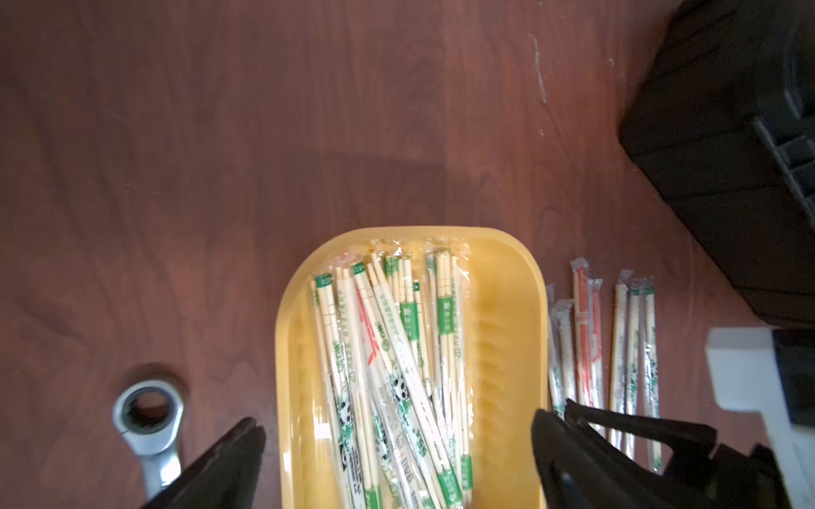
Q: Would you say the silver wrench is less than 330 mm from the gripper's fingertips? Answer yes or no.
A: Yes.
